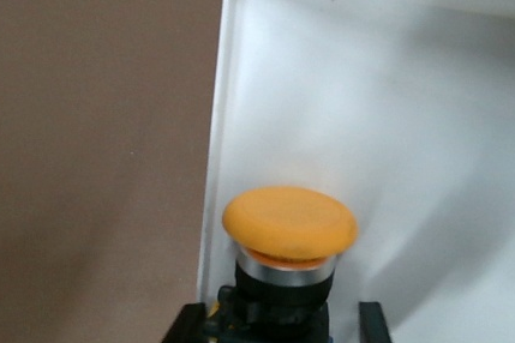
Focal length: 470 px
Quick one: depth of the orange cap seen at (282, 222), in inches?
Looks like 5.0 in.

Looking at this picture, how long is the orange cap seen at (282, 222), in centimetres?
Roughly 3.7 cm.

